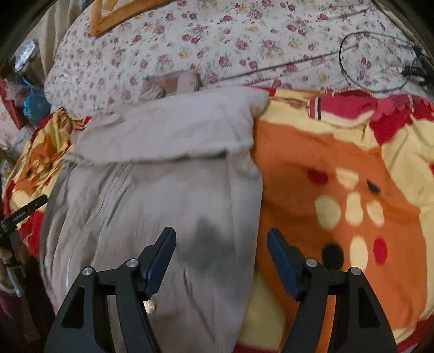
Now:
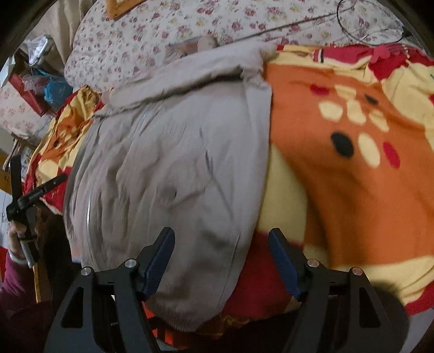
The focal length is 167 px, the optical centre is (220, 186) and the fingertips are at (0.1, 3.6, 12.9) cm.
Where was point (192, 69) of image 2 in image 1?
[167, 134]
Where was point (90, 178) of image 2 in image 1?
[62, 261]
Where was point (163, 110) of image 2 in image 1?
[134, 185]
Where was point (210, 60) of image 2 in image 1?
[190, 123]
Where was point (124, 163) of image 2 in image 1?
[95, 257]
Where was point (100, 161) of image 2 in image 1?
[70, 243]
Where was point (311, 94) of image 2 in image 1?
[307, 182]
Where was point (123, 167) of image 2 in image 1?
[94, 263]
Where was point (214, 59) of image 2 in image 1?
[195, 123]
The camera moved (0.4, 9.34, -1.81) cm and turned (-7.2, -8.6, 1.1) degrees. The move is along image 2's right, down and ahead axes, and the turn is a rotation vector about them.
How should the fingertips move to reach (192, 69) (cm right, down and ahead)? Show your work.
Match in image 1: (167, 134)
Lens distortion: too large to triangulate
Estimated depth ~ 21.7 cm
Right of the camera ~ -4.4 cm
Down from the camera ~ -18.7 cm
From the fingertips = (right, down, depth) - fingertips = (-4.4, -18.7, 21.7) - (0.1, 3.6, 12.9) = (-4.5, -22.3, 8.8) cm
Would closing now pinch that exact spot? no
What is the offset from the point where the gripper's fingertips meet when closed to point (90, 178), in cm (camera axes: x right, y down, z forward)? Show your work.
Match in image 1: (62, 261)
Lens distortion: too large to triangulate
Estimated depth ~ 18.7 cm
Right of the camera ~ -18.8 cm
Down from the camera ~ -1.1 cm
From the fingertips = (right, down, depth) - fingertips = (-18.8, -1.1, 18.7) - (0.1, 3.6, 12.9) = (-18.9, -4.7, 5.8) cm
Would closing now pinch that exact spot? no
